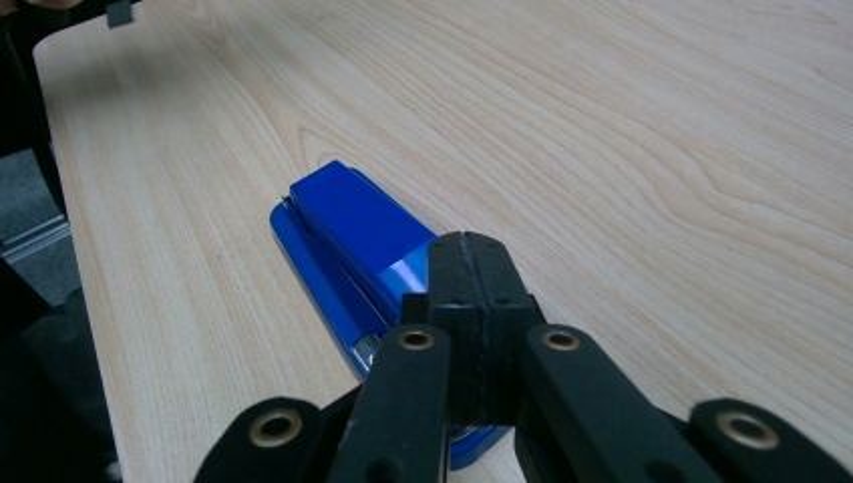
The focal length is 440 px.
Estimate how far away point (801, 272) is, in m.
0.159
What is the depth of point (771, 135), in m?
0.202
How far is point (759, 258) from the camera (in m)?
0.165
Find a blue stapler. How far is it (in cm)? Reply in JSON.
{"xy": [353, 240], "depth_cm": 16.0}
